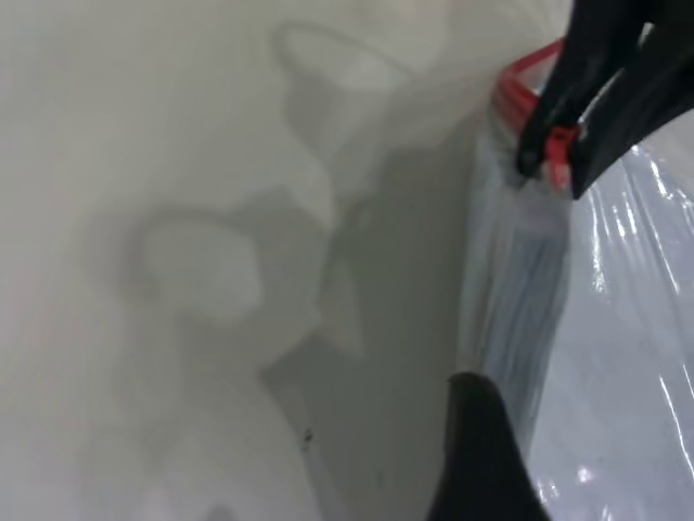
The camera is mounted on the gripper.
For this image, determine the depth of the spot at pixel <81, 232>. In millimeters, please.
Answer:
210 mm
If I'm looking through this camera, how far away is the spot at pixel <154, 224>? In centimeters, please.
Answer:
22.2 cm
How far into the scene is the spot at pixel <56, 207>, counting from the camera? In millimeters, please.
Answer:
210 mm
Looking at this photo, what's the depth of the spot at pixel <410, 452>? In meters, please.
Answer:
0.227 m
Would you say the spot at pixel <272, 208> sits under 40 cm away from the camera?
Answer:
Yes
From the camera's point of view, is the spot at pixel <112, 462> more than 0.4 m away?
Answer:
No
